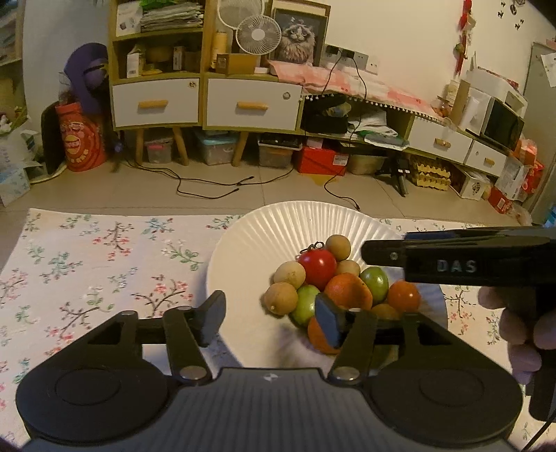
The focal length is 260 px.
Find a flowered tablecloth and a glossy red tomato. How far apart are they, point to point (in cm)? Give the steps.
Flowered tablecloth: pixel (87, 264), depth ≈ 21.8 cm
Glossy red tomato: pixel (318, 266), depth ≈ 21.3 cm
Difference in the image plane ≈ 22.8 cm
Depth difference = 21.8 - 21.3 = 0.5 cm
Distance = √(difference in the image plane² + depth difference²) = √(22.8² + 0.5²) = 22.8 cm
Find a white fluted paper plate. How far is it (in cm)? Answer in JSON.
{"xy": [243, 243], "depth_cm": 22.1}
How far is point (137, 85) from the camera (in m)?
0.757
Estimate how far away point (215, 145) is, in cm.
101.5
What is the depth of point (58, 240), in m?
0.233
